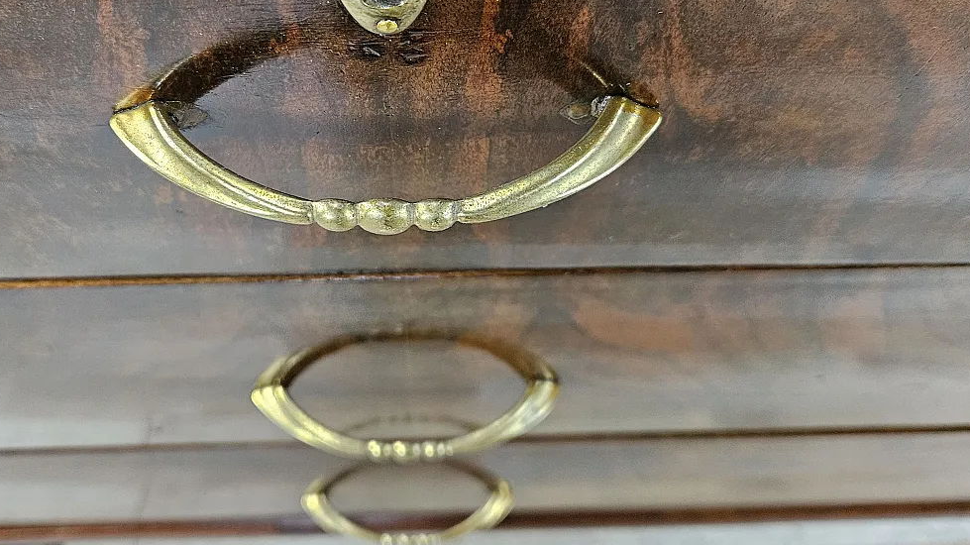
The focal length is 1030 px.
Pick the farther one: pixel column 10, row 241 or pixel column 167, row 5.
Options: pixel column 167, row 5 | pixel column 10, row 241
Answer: pixel column 10, row 241
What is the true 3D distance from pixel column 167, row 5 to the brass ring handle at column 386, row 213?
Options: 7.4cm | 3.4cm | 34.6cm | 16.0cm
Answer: 7.4cm
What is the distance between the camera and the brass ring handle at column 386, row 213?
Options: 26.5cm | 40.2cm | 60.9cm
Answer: 26.5cm
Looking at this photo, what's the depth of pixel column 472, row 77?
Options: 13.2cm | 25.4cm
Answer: 25.4cm
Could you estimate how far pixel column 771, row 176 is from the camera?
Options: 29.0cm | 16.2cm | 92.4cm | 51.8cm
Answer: 29.0cm
